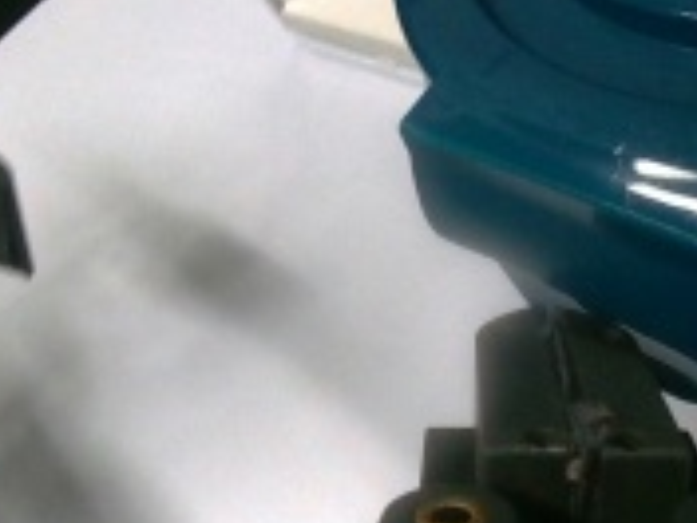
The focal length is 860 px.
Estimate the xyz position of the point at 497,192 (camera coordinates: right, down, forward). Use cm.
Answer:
(1.7, -0.8, 9.4)

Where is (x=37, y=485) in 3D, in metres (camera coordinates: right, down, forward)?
(-0.082, 0.060, 0.235)

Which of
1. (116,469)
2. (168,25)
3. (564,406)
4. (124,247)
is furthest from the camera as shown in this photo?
(168,25)

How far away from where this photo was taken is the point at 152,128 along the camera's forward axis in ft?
1.053

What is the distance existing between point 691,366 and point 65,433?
196 mm

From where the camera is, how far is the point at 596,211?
0.083m

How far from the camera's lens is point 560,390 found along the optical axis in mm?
85

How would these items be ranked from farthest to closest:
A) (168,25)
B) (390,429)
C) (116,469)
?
(168,25) > (116,469) > (390,429)

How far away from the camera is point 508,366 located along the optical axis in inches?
3.57

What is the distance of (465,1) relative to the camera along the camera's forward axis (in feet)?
0.391

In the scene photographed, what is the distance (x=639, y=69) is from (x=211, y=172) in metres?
0.206

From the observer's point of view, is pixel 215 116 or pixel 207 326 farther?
pixel 215 116

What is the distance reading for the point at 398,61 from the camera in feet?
0.842

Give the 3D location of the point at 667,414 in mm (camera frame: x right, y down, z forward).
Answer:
(30, 14, 77)

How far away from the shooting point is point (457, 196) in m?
0.101

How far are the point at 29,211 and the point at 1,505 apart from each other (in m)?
0.125

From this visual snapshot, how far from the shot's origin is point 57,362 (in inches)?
10.40

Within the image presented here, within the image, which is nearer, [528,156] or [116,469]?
[528,156]

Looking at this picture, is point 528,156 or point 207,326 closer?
point 528,156

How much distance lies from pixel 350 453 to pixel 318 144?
0.355 feet

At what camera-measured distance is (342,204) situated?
0.787 ft

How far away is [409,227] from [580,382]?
13.8 centimetres

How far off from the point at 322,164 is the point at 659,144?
0.178 meters
